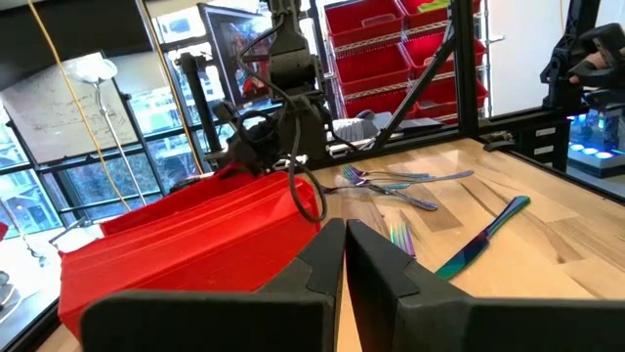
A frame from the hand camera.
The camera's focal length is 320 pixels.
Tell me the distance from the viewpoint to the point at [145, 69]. 319.3 centimeters.
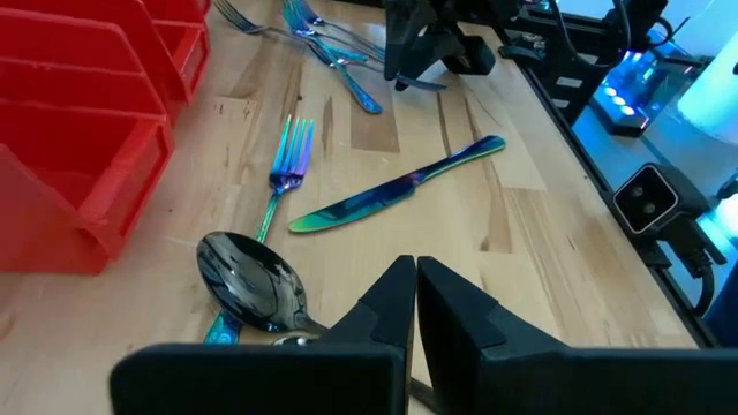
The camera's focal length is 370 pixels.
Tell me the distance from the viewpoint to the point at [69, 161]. 24.5 centimeters.
